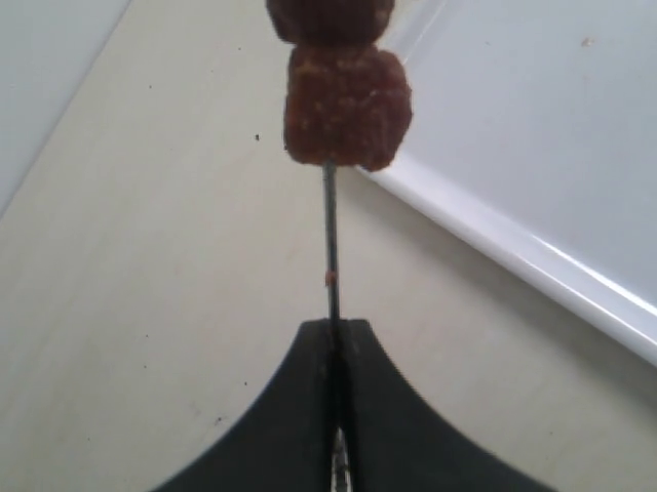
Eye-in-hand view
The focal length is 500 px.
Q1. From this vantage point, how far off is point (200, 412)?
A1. 10in

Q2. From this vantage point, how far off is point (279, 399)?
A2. 3in

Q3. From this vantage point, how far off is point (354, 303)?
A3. 9in

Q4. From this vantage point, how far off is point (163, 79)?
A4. 13in

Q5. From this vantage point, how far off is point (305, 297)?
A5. 9in

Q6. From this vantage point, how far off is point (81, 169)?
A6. 13in

